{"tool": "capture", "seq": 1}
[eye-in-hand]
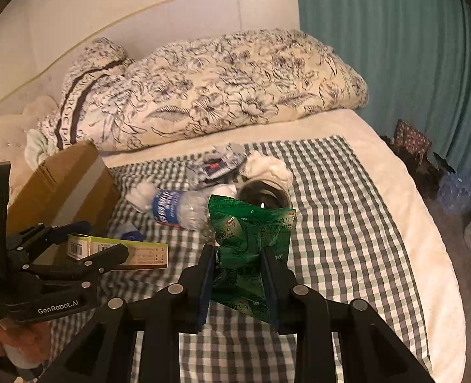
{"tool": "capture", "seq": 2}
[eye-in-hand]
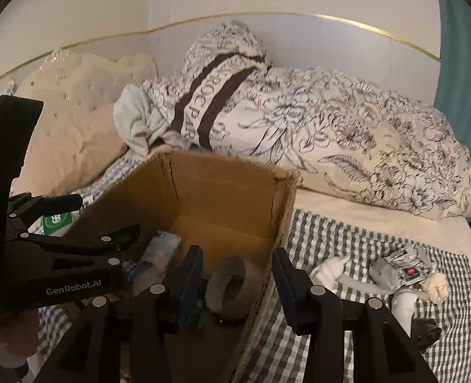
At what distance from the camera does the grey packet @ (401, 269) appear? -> 22.8 cm.
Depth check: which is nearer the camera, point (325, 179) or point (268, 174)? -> Point (268, 174).
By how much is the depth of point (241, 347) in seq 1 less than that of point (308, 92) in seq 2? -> 28.0 cm.
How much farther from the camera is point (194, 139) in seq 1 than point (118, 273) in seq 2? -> 45.2 cm.
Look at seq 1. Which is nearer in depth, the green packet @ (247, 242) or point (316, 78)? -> The green packet @ (247, 242).
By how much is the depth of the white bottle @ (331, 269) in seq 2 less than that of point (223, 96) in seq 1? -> 23.6 cm.
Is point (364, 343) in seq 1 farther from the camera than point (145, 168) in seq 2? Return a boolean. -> False
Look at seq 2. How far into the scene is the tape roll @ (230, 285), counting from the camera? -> 27.7 cm.
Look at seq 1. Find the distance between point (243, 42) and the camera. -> 60.5 cm.
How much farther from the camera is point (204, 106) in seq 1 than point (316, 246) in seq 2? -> 15.9 cm.
